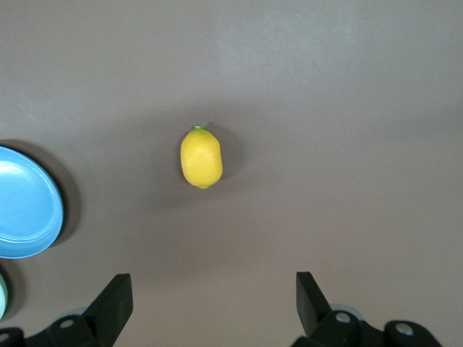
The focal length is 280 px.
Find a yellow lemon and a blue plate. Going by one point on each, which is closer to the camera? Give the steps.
Yellow lemon: at (202, 157), depth ≈ 39.1 cm
Blue plate: at (25, 210), depth ≈ 46.6 cm
Depths: 39.1 < 46.6
Closer: yellow lemon
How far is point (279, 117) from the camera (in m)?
0.42
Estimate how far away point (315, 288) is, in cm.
13.0
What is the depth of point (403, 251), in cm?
49.6
